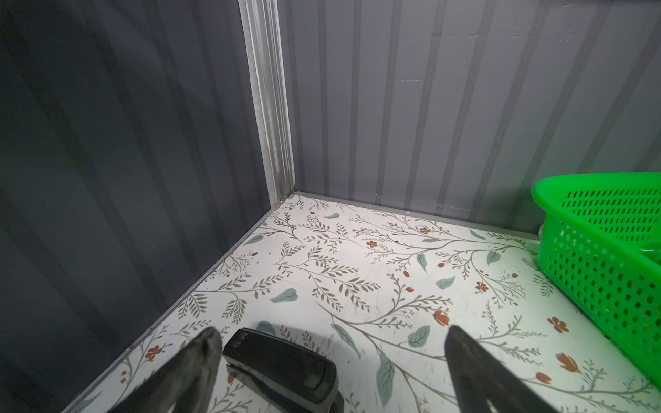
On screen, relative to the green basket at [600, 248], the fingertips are lower.
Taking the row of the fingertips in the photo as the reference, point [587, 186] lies above it.
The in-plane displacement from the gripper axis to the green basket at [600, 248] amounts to 246 millimeters to the right and 39 millimeters down.
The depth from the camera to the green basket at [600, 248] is 210 millimeters.
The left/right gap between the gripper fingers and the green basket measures 246 millimeters to the right.
